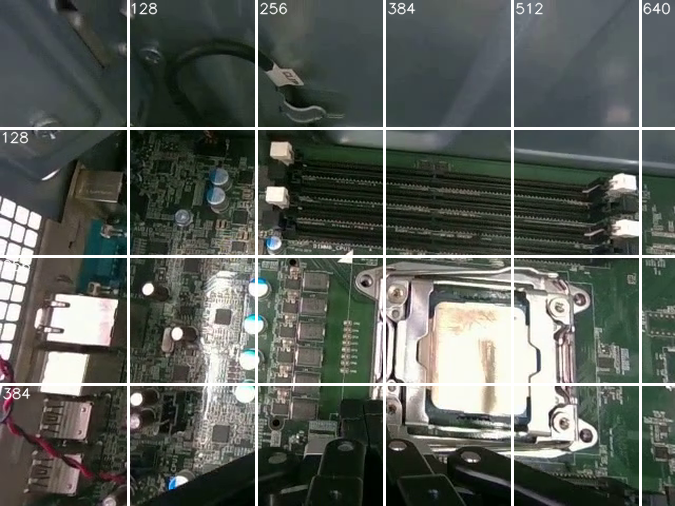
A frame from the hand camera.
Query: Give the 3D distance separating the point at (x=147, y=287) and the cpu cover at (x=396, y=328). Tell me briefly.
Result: Somewhere around 0.101 m.
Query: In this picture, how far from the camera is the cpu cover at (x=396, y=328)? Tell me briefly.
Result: Approximately 0.172 m.
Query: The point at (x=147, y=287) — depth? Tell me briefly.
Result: Roughly 0.165 m from the viewpoint.
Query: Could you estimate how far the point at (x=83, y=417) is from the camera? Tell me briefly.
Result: Looks like 0.150 m.
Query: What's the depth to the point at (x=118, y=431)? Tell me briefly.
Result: Estimated at 0.163 m.
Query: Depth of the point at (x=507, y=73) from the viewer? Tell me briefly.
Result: Around 0.141 m.
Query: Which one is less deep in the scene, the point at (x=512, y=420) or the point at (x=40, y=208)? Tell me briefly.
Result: The point at (x=40, y=208), by the look of it.
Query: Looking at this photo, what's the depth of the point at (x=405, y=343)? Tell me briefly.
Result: About 0.170 m.
